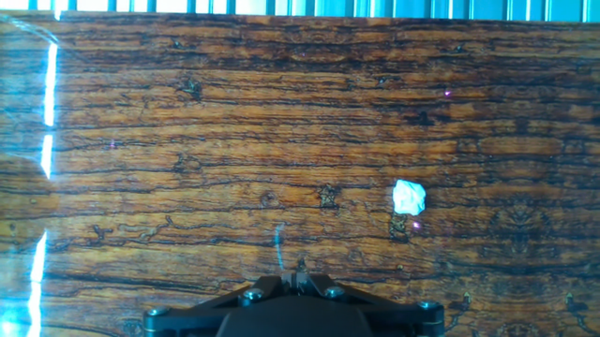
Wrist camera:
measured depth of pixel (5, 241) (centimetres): 42.8
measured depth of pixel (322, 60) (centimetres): 43.1
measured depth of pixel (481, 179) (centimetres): 43.3
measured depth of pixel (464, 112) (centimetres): 43.2
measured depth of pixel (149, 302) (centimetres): 43.0
